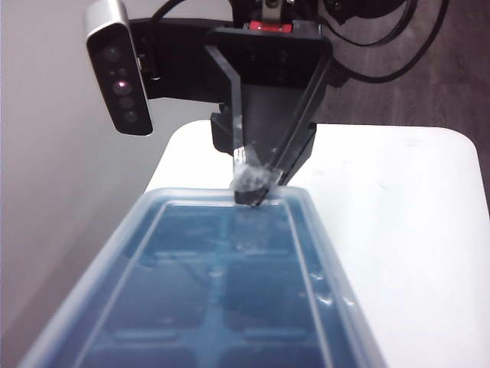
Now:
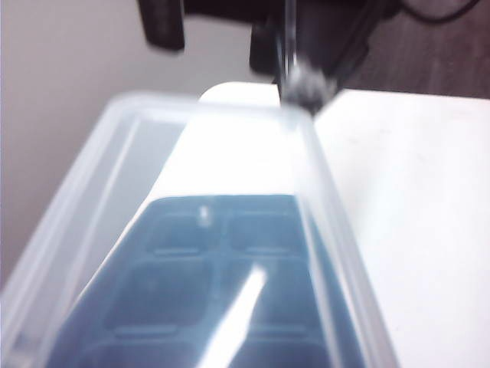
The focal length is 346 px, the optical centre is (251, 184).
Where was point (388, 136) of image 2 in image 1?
[355, 166]
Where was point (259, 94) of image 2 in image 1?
hidden
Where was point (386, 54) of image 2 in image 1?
[350, 85]
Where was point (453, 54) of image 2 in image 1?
[412, 82]
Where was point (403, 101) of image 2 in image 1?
[366, 133]
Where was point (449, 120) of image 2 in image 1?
[410, 149]
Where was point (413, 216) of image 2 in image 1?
[383, 242]
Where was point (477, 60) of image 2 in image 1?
[434, 86]
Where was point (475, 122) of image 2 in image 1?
[433, 149]
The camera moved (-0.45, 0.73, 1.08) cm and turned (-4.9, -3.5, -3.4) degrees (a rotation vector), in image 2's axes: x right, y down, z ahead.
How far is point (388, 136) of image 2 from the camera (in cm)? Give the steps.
In image 1: (355, 166)
Lens distortion: small
With the camera's turn undone = (355, 166) rotated by (4.9, 3.5, 3.4) degrees = (381, 142)
Parallax in x = 381 - 388 = -7 px, too small to triangulate
Depth by eye ~ 45.6 cm
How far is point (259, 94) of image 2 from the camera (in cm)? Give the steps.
In image 1: hidden, so can't triangulate
Depth by eye ~ 56.7 cm
